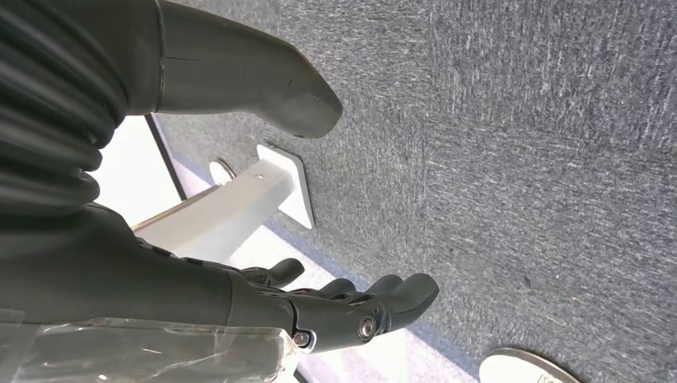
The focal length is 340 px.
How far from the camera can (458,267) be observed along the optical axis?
3.011ft

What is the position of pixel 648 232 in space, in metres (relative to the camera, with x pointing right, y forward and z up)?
(0.505, 0.552, -0.059)

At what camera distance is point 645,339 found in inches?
25.12

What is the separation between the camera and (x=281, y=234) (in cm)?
173.1

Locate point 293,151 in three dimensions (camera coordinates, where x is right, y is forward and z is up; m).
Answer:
(-0.161, 1.263, 0.165)

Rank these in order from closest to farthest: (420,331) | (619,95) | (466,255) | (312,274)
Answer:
(619,95)
(466,255)
(420,331)
(312,274)

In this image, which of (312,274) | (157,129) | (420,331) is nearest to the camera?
(420,331)

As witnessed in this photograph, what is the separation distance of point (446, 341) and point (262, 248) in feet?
4.089

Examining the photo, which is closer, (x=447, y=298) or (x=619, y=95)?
(x=619, y=95)

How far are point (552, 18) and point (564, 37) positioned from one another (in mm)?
33

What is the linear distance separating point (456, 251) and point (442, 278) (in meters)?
0.131

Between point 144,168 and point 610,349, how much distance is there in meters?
2.844

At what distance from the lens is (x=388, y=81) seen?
2.615 feet

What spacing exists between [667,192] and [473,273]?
45.0 centimetres

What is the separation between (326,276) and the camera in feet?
5.148

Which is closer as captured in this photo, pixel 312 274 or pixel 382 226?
pixel 382 226

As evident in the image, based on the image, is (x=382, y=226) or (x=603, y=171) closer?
(x=603, y=171)

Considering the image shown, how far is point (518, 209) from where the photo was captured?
2.311 ft

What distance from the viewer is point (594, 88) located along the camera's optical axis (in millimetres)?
514

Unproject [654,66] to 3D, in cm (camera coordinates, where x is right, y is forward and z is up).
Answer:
(42.5, 45.7, 17.4)

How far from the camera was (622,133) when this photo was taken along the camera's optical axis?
51.6 cm

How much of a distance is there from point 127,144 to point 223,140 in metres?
1.189

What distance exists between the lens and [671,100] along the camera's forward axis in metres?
0.460
